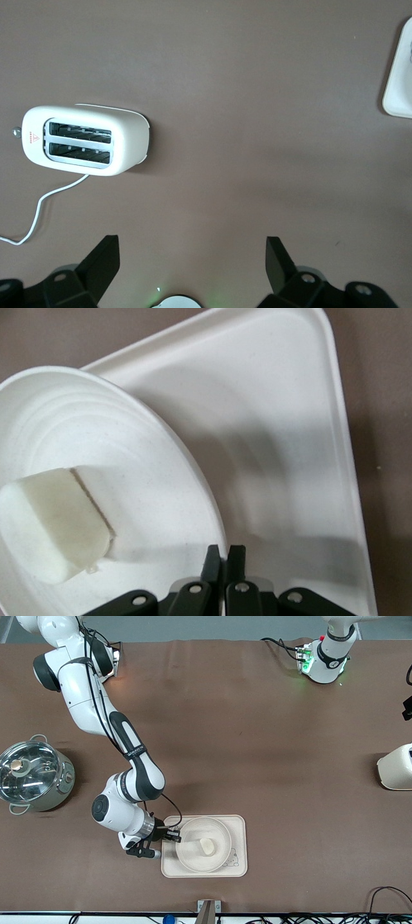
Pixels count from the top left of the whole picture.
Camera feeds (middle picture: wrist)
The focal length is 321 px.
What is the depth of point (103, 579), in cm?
20.6
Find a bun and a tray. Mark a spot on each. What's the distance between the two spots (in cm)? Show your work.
Bun: pixel (56, 524), depth ≈ 17.6 cm
Tray: pixel (296, 412), depth ≈ 16.2 cm
Offset across the image ≈ 14.4 cm
Depth offset = 17.6 - 16.2 = 1.4 cm
Straight-line distance = √(offset across the image² + depth offset²) = √(14.4² + 1.4²) = 14.5 cm
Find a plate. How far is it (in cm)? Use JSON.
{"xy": [80, 412], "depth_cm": 18.4}
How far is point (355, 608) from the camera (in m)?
0.15
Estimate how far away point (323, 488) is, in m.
0.16
